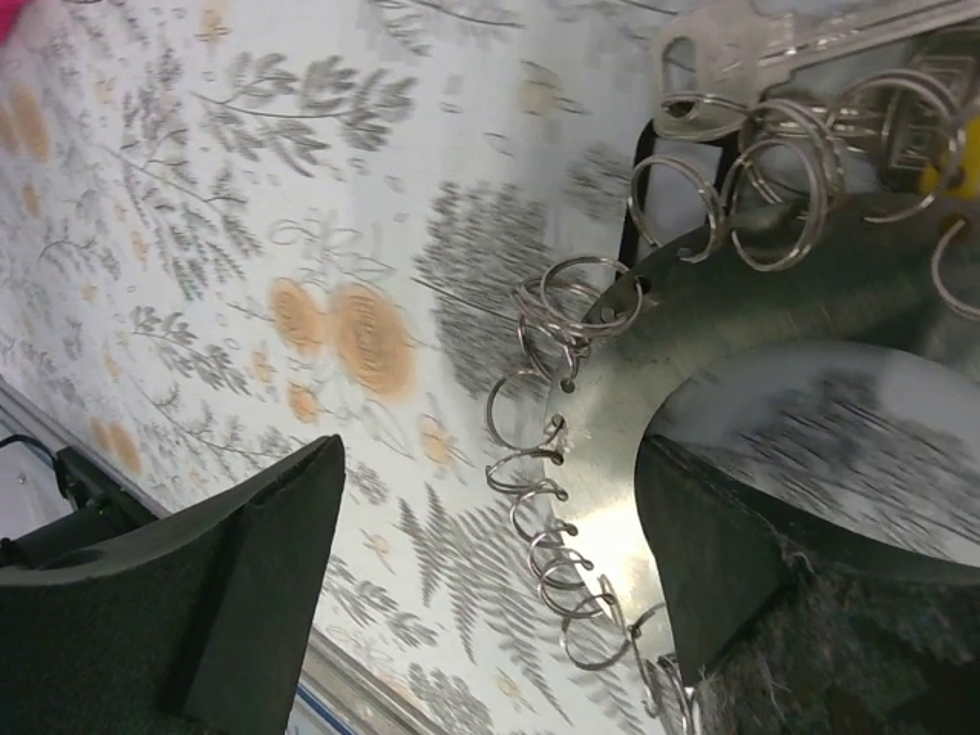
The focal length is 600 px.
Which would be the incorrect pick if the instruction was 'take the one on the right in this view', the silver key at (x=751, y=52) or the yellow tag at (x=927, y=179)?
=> the silver key
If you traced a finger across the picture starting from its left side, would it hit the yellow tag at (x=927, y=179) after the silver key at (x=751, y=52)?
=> yes
